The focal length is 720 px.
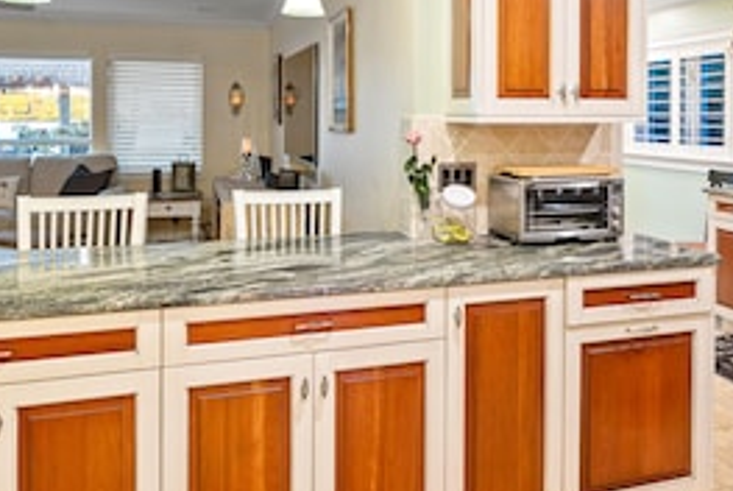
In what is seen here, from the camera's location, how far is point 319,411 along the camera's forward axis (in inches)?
85.5

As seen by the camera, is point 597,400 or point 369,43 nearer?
point 597,400

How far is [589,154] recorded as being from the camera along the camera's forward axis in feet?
10.1

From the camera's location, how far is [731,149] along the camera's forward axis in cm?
540

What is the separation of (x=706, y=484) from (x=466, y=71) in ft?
5.50

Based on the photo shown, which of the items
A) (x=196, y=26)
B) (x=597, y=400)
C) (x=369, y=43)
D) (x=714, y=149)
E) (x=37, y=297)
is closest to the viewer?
(x=37, y=297)

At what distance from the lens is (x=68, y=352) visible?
6.51 feet

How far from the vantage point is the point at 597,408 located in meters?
2.40

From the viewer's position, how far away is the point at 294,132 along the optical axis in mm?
7049

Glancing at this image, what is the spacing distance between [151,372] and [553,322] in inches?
47.1

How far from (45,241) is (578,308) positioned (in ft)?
7.13

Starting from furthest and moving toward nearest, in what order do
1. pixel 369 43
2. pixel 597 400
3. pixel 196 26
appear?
pixel 196 26 → pixel 369 43 → pixel 597 400

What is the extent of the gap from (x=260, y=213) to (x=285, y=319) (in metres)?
1.04

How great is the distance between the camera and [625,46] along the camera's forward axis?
8.88ft

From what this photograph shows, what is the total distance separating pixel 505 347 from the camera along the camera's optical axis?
230cm

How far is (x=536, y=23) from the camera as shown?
2596 millimetres

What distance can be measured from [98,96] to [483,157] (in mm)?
5965

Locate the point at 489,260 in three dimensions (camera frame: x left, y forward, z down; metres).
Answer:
(-0.42, 2.39, 0.03)

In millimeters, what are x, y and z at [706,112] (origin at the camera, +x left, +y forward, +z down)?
(-2850, 5675, -1115)

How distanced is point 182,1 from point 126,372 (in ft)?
17.5

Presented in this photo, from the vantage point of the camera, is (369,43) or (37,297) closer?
(37,297)

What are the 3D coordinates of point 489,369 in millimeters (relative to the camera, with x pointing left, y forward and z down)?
(-392, 2298, 363)

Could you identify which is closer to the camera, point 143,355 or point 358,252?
point 143,355
